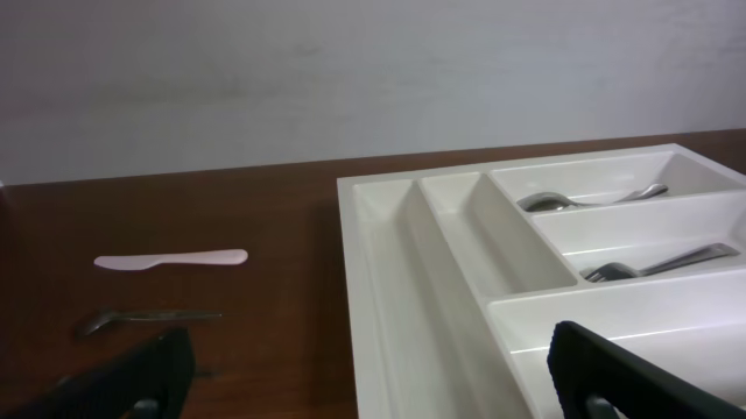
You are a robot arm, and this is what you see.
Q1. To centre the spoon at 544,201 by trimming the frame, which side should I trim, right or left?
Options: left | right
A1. left

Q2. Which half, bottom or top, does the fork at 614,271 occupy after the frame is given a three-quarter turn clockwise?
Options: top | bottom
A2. top

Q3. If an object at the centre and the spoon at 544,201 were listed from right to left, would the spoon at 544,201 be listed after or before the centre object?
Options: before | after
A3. before

